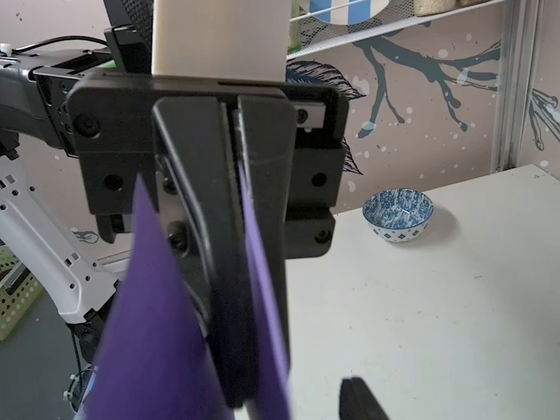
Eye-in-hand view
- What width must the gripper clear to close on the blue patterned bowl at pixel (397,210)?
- Best guess: 116 millimetres.
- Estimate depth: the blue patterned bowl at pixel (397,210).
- I'd estimate 652 millimetres.
